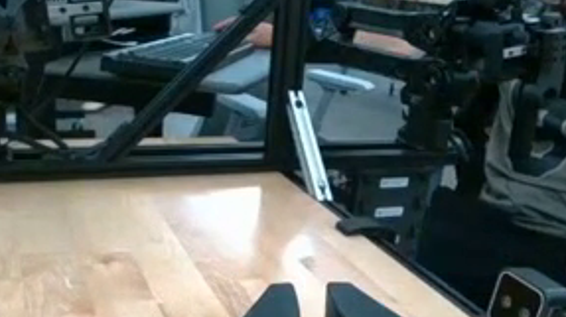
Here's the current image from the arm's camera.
camera distance: point 174,270 less than point 304,121? Format: JSON -> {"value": true}
what is distance of point 423,310 to the camera
In mm, please. Format: JSON -> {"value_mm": 505}
From point 174,270, how far is point 423,310? In mm, please. Format: JSON -> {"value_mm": 204}
please estimate depth for point 60,286
In mm, please. Format: JSON -> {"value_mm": 481}
How much distance separates the camera from point 97,107? In mm, please. Format: JSON -> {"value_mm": 1079}
